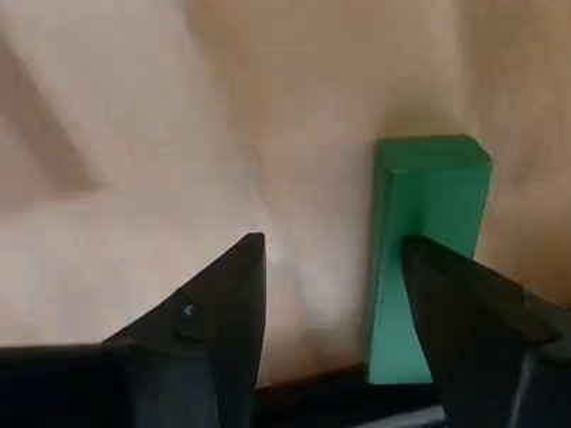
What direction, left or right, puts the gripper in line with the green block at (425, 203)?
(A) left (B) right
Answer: (B) right
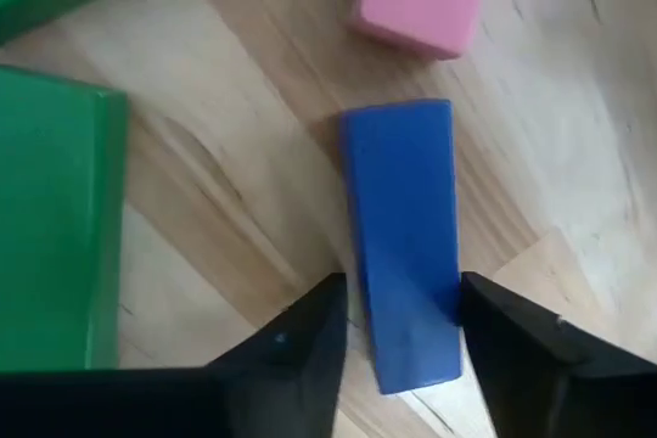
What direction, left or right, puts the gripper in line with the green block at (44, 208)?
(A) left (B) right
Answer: (A) left
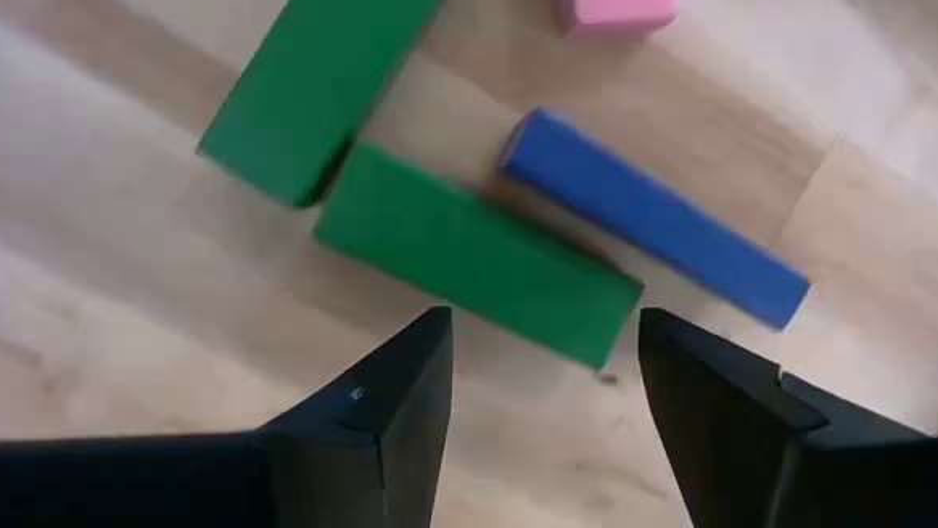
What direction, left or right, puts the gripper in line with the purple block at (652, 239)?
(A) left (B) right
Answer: (B) right
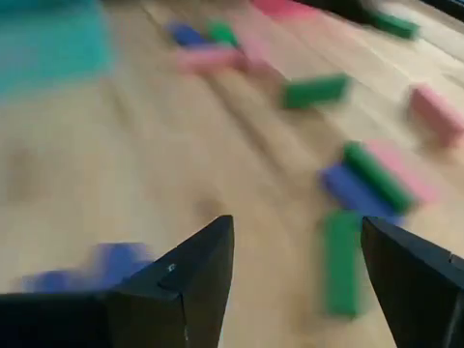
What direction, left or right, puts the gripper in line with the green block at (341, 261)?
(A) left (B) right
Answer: (B) right
